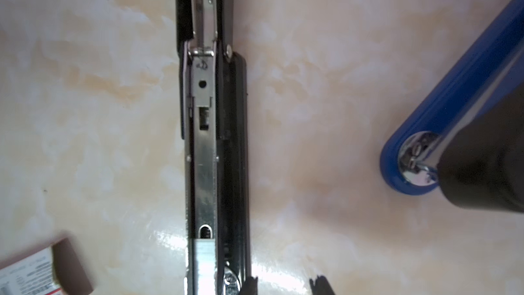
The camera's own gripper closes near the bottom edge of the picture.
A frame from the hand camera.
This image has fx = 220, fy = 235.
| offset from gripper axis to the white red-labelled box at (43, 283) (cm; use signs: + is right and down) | [-15.3, 3.9] |
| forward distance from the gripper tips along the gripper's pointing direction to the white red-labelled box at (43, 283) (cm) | 3.3 |
